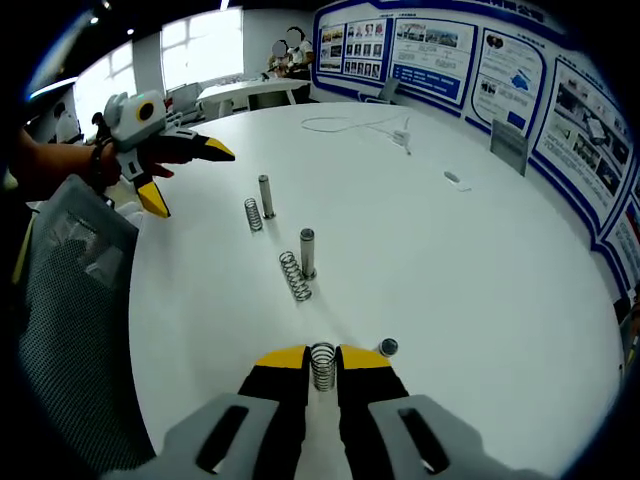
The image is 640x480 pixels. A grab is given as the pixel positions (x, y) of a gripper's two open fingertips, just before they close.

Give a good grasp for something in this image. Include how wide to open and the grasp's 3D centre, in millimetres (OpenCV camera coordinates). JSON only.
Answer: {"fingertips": [[293, 240], [314, 279]], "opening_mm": 49, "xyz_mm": [-18, 9, 189]}

